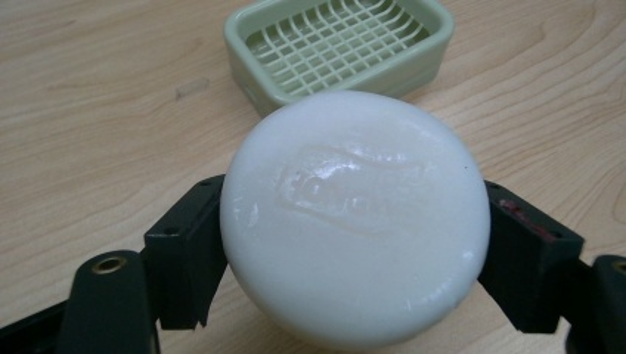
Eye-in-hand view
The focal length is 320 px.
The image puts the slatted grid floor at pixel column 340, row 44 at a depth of 19.3 cm.
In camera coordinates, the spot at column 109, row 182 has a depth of 17.0 cm.
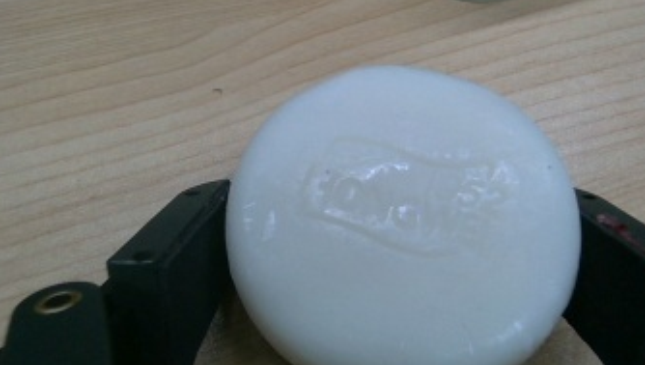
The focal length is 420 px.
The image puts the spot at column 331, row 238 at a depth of 7.0 cm.
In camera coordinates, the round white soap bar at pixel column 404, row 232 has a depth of 6.9 cm.
